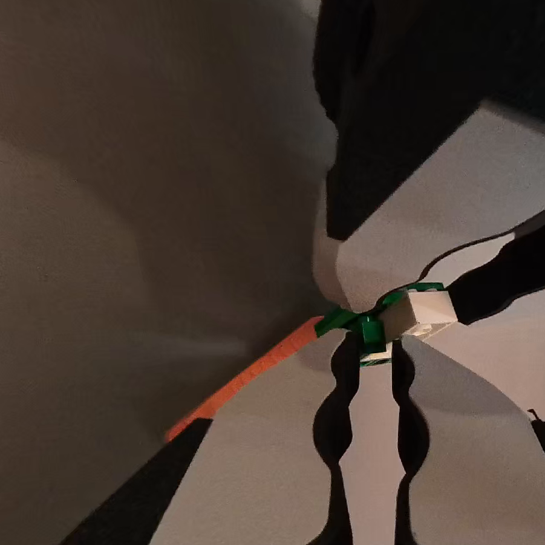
By my estimate, pixel 465,220 is 8.6 cm from the camera.
Looking through the camera, pixel 509,360 is about 19.6 cm away.
From pixel 337,96 to pixel 65,51 it is 12.7 cm.
Pixel 435,446 sits 8.0 cm from the camera.
Pixel 509,360 and pixel 465,220 sit about 13.9 cm from each other.
